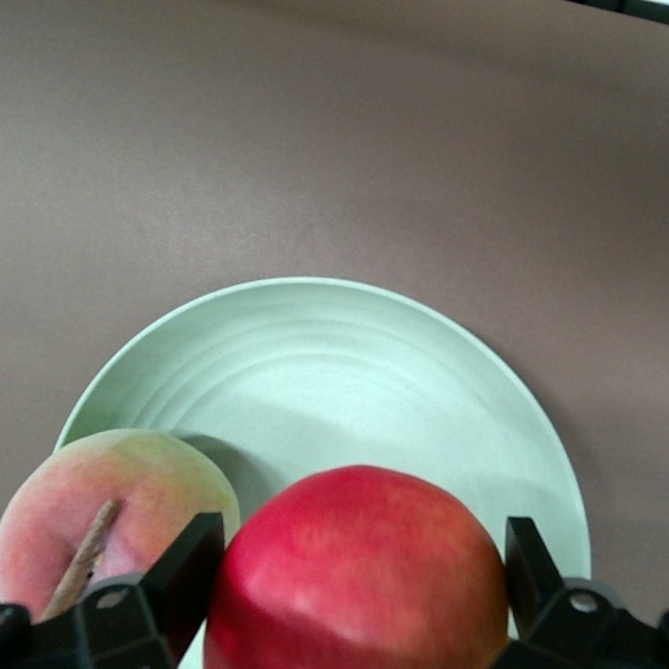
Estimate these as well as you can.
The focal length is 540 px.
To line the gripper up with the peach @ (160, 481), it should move 7.6 centimeters to the left and 0.5 centimeters up.
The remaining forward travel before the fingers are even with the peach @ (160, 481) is 2.9 centimeters.
